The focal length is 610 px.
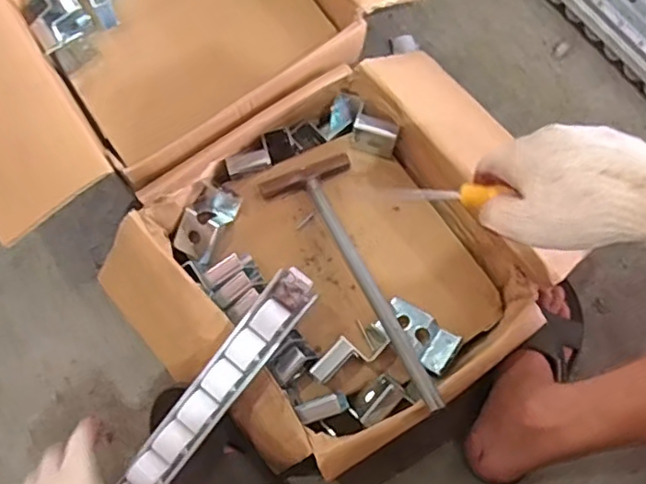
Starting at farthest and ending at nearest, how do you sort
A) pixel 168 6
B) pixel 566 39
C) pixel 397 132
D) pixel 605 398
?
pixel 566 39, pixel 168 6, pixel 397 132, pixel 605 398

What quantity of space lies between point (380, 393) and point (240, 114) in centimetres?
32.5

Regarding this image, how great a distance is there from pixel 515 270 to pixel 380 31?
39.5cm

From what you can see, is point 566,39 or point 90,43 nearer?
point 90,43

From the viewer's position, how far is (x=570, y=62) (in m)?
0.823

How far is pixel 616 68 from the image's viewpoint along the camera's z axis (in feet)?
2.674

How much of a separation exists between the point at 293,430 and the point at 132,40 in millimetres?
491

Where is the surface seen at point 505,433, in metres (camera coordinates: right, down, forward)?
(0.178, 0.188, 0.603)

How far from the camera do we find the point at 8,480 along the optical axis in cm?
65.5

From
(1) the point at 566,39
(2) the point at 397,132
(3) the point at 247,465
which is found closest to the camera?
(3) the point at 247,465

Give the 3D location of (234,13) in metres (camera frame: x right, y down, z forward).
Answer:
(-0.109, -0.280, 0.751)

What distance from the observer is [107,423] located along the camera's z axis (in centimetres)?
67.7

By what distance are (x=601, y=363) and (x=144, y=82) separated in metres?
0.628

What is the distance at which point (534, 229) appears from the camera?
1.279 feet

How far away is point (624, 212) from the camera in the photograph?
35.1 cm

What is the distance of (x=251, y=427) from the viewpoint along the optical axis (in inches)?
24.12

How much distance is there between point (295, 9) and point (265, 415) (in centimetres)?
48.7

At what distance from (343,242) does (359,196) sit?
0.071 metres

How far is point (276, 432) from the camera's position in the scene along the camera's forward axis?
582 millimetres

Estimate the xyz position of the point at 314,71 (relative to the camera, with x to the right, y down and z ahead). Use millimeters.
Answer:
(-10, -184, 663)

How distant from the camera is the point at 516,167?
1.324 ft

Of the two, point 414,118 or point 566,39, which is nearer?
point 414,118
